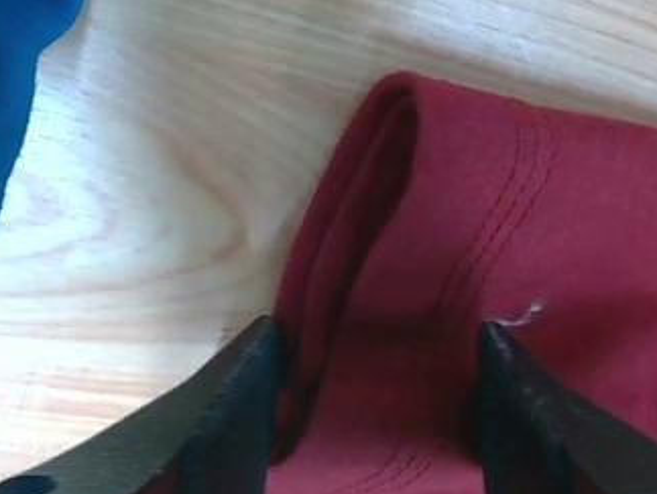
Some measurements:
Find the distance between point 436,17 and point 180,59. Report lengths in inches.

Around 1.6 in, point to point.

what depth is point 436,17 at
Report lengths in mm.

126 mm from the camera.

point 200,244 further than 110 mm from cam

Yes

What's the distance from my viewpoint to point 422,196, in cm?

Somewhere near 13.3 cm.

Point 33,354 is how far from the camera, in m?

The depth is 0.152 m.

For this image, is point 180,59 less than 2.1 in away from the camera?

No

